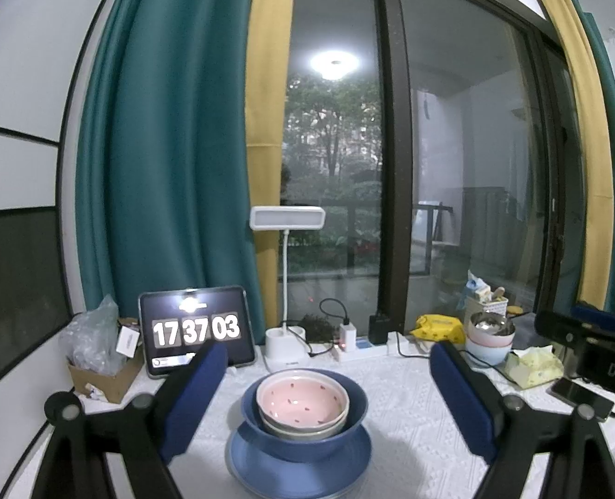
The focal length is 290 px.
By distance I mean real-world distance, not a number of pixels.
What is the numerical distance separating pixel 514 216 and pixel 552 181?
301 mm

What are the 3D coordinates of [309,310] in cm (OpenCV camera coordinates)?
(0.5, 18.2, 83.7)

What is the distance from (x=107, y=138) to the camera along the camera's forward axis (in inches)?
19.75

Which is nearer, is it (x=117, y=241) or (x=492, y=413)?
(x=492, y=413)

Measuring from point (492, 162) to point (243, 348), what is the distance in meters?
1.03

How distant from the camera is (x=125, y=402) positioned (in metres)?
0.40

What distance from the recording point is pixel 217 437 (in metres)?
0.36

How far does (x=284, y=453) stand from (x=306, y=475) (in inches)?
1.94

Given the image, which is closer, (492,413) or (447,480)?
(492,413)

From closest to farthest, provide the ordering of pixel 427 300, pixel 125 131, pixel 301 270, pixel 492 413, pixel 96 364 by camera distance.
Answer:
1. pixel 492 413
2. pixel 96 364
3. pixel 125 131
4. pixel 301 270
5. pixel 427 300

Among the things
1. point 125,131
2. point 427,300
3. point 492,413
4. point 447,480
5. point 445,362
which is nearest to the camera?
point 492,413

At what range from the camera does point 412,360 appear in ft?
1.99

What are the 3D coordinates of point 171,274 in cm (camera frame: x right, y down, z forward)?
(-31.1, 5.2, 59.6)

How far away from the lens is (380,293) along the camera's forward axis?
84.8 cm

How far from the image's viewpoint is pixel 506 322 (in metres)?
0.53

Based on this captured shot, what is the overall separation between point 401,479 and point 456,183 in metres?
0.86

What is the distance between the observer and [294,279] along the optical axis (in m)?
0.81

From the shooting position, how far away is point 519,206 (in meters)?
0.93

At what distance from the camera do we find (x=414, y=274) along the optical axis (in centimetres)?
85.2

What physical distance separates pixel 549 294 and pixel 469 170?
753 millimetres

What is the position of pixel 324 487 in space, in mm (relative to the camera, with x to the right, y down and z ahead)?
(16, 293, 259)

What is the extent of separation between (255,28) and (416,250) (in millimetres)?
772
